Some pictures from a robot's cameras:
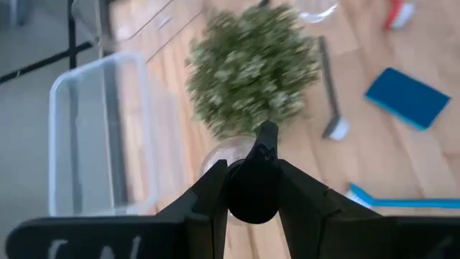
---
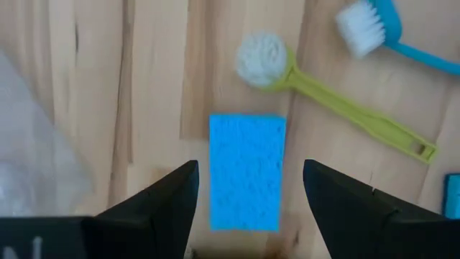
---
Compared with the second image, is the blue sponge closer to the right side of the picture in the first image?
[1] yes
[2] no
1
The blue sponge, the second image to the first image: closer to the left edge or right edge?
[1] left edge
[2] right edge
2
